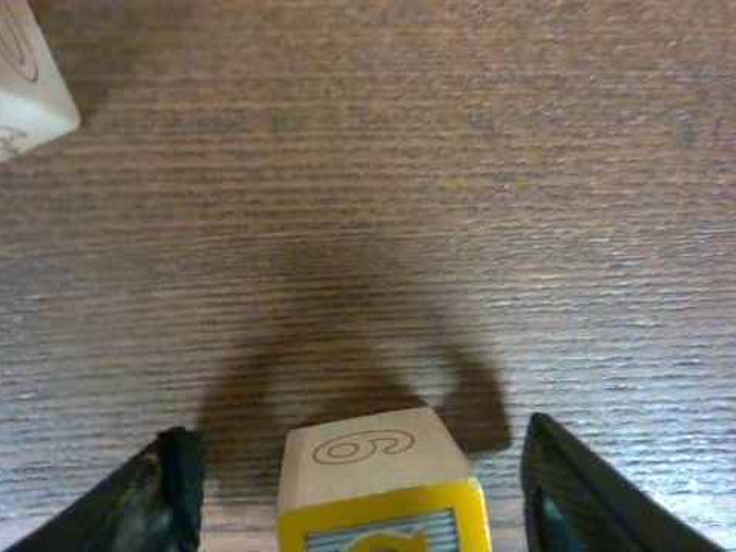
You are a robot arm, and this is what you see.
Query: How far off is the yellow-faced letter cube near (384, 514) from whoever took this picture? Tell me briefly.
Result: The estimated depth of the yellow-faced letter cube near (384, 514) from the camera is 7 cm.
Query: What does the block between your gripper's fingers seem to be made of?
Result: Pale wood, with painted or printed details
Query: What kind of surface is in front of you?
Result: It is a dark brown surface with a streaky, wood-grain look.
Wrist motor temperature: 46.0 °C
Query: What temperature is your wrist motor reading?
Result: My wrist motor is reading 46.0 °C.
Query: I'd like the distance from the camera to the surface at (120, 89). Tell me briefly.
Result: The range from the camera to the surface at (120, 89) is 10 cm.
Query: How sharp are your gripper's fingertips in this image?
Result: They look dark and blurry, out of focus at the bottom of the view.
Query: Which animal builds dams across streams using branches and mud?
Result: Beavers build dams across streams using branches and mud.
